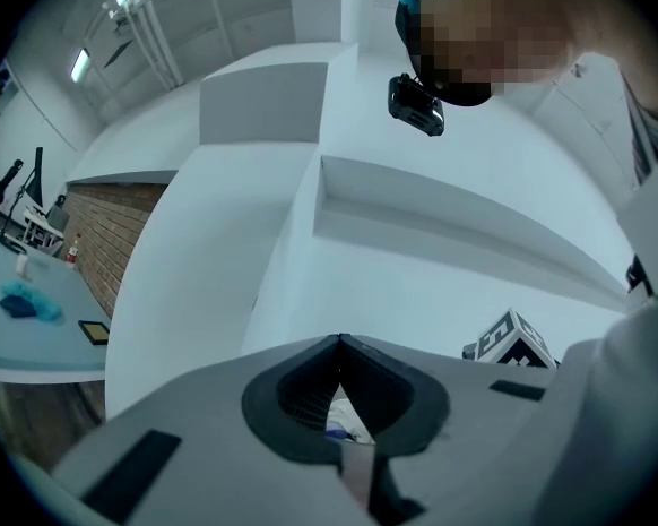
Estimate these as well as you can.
**Question:** I'd like the distance from the camera to the spot at 418,301. I need it in centimeters. Tell me briefly.
**Answer:** The camera is separated from the spot at 418,301 by 42.0 cm.

**Question:** Tell me the distance from the viewpoint to the spot at 353,258. I need it in centimeters. Tell me briefly.
**Answer:** Along the camera's viewing axis, the spot at 353,258 is 46.1 cm out.

**Question:** What is the depth value of the spot at 317,269 in centimeters? Tell me briefly.
**Answer:** The camera sees the spot at 317,269 at a depth of 45.5 cm.

**Question:** More than 90 cm between the camera and the spot at 382,204? True or false?
**Answer:** false

**Question:** What's the range from the camera to the spot at 187,167 in centimeters? Tell me briefly.
**Answer:** In camera coordinates, the spot at 187,167 has a depth of 36.2 cm.

**Question:** Depth to the spot at 337,170, please. I need it in centimeters. Tell me briefly.
**Answer:** The distance between the lens and the spot at 337,170 is 40.9 cm.

